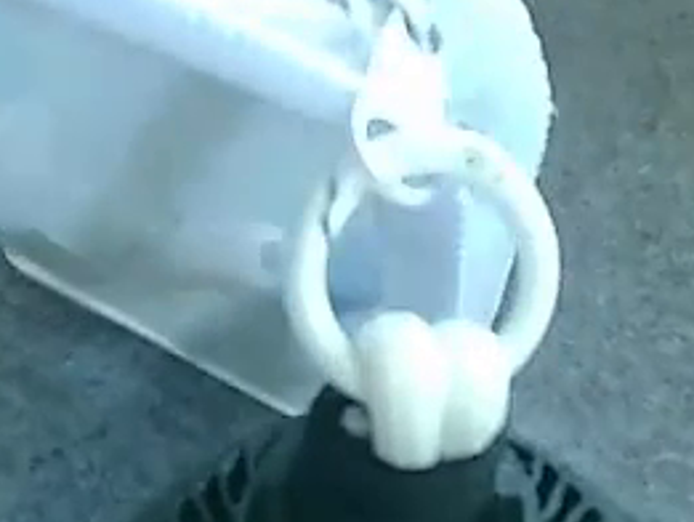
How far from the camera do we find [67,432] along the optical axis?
0.962 ft

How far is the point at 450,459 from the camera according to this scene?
0.11 m

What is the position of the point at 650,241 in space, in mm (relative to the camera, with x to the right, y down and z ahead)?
(93, -6, 363)

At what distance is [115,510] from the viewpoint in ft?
0.93

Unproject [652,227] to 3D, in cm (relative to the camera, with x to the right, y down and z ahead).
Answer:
(9.5, -1.0, 36.6)

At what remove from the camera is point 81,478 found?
0.29 metres

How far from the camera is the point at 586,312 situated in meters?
0.34

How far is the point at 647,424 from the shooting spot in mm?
318

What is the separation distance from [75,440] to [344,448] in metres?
0.19

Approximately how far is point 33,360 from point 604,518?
221 millimetres

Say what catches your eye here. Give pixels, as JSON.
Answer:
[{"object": "pouch", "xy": [83, 91]}]

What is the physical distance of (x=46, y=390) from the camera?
30.0 centimetres

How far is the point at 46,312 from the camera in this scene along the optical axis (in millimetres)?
315
